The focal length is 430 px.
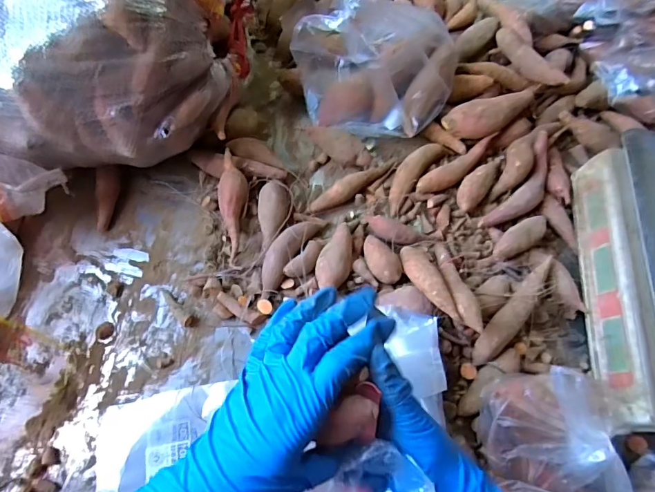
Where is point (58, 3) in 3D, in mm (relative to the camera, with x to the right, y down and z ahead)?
(-246, -221, 392)

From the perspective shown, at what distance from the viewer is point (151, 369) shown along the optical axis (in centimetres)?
45.6

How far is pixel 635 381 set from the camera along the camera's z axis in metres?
0.415

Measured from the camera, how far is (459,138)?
1.929 ft

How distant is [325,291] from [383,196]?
0.923 feet

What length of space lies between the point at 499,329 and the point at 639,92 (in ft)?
1.364

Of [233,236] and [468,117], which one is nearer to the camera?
[233,236]

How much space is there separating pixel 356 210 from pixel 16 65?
384 mm

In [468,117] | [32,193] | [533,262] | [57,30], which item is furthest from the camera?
[468,117]

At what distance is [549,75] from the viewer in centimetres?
61.3

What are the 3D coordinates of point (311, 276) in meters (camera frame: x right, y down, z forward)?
(-0.019, 0.035, 0.493)

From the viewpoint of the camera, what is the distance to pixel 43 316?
1.571ft

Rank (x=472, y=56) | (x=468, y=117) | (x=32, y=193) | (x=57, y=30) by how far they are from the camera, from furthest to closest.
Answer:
(x=472, y=56)
(x=468, y=117)
(x=32, y=193)
(x=57, y=30)

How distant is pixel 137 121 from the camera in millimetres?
449

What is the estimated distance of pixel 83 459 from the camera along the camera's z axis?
1.363 ft

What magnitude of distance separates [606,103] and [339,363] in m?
0.604

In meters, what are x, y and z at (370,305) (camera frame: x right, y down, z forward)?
(0.030, 0.042, 0.299)

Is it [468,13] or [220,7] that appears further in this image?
[468,13]

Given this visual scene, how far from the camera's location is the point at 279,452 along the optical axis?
245 mm

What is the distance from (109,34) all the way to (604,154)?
22.48 inches

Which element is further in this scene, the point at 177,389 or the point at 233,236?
the point at 233,236

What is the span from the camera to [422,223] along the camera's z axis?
0.560m

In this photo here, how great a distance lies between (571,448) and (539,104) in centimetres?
51.2
